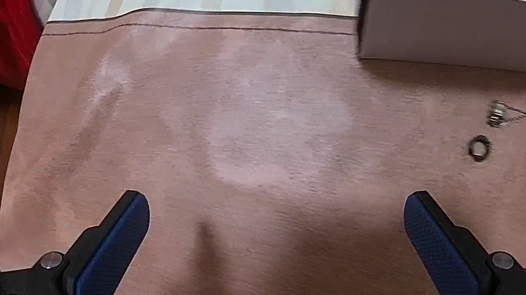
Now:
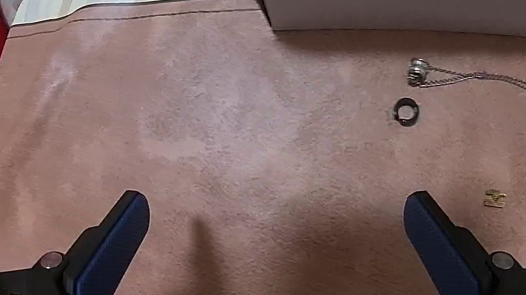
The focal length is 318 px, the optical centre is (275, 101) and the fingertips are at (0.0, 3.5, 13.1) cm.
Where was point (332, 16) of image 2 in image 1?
[421, 51]
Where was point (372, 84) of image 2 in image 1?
[451, 120]
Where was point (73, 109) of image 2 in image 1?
[130, 122]
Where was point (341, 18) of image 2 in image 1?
[429, 53]
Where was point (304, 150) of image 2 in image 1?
[389, 181]
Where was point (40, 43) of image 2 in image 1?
[85, 44]
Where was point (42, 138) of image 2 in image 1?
[91, 150]
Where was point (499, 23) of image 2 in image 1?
out of view
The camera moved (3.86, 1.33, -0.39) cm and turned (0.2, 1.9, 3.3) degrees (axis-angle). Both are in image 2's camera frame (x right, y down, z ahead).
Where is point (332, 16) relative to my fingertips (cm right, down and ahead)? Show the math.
Match in image 1: (421, 51)
Lens distortion: too large to triangulate
Depth ~ 15.1 cm
Right of the camera ~ 2.8 cm
Down from the camera ~ -4.2 cm
From the fingertips = (right, down, depth) - fingertips = (2.8, -4.2, 15.1) - (0.0, 3.5, 13.1) = (2.8, -7.7, 2.0) cm
Would closing now pinch that exact spot? no
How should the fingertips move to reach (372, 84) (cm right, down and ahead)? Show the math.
Match in image 1: (451, 120)
Lens distortion: too large to triangulate
Depth ~ 15.4 cm
Right of the camera ~ 4.9 cm
Down from the camera ~ -0.8 cm
From the fingertips = (right, down, depth) - fingertips = (4.9, -0.8, 15.4) - (0.0, 3.5, 13.1) = (4.9, -4.3, 2.3) cm
Would closing now pinch that exact spot? no
